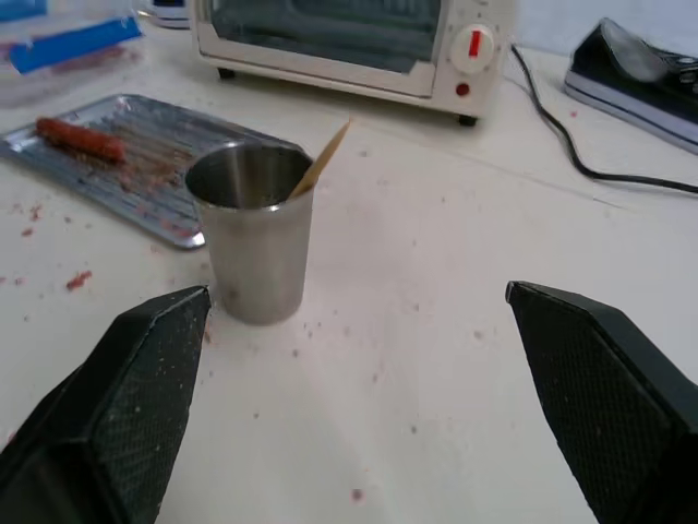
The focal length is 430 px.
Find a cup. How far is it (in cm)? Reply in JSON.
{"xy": [252, 235], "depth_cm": 19.4}
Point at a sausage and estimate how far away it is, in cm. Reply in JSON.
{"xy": [80, 139], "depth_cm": 35.6}
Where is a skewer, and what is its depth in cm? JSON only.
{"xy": [324, 158], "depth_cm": 20.8}
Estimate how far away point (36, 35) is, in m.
0.417
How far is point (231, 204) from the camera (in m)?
0.232
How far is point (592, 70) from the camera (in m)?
0.508
